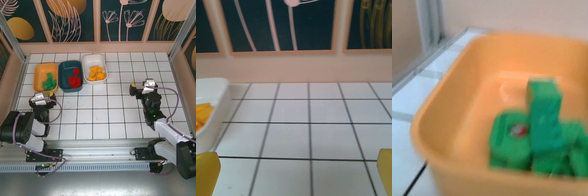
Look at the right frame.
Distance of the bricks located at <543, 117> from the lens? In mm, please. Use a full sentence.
The photo places the bricks located at <543, 117> at a depth of 236 millimeters.

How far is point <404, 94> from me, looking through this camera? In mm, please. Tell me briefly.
Point <404, 94> is at a depth of 349 millimeters.

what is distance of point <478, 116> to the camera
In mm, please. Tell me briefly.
The distance from the camera to point <478, 116> is 306 millimeters.

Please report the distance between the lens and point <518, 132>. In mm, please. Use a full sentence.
The distance from the camera to point <518, 132> comes out to 231 millimeters.

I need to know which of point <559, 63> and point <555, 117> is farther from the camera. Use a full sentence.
Of point <559, 63> and point <555, 117>, the camera is farther from point <559, 63>.

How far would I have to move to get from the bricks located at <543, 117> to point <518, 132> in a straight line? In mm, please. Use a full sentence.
A straight line from the bricks located at <543, 117> to point <518, 132> would be 26 millimeters long.

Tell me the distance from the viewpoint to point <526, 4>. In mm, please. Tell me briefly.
Looking through the camera, point <526, 4> is about 496 millimeters away.

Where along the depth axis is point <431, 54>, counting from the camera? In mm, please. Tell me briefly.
The distance between the lens and point <431, 54> is 449 millimeters.

